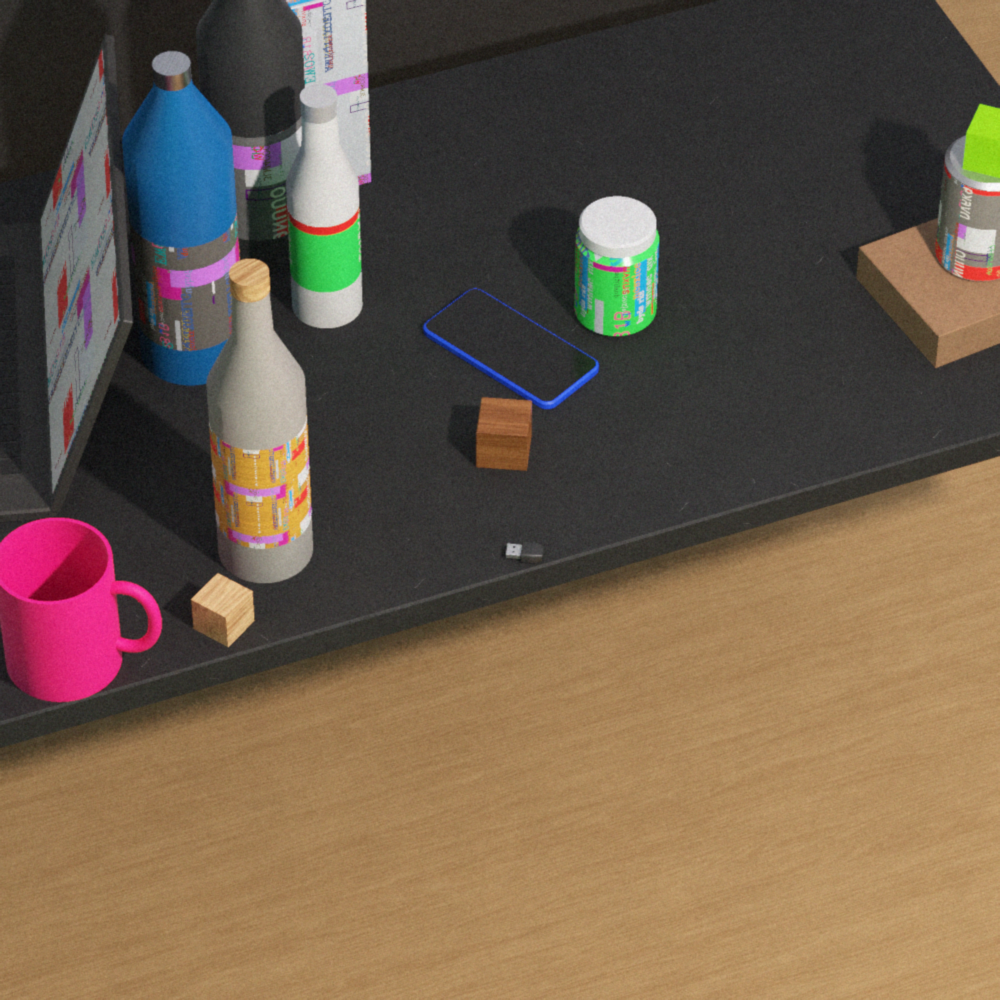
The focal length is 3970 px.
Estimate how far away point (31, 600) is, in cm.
299.8
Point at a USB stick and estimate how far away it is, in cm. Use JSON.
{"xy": [525, 552], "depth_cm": 317.2}
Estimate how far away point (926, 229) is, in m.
3.40
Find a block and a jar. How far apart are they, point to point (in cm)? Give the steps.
Block: at (504, 434), depth ≈ 322.2 cm
Jar: at (616, 266), depth ≈ 329.7 cm
Difference in the image plane ≈ 16.9 cm
Depth difference = 329.7 - 322.2 = 7.5 cm
Distance = √(difference in the image plane² + depth difference²) = √(16.9² + 7.5²) = 18.5 cm
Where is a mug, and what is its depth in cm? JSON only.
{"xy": [64, 610], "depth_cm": 300.3}
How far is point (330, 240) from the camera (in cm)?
329.8
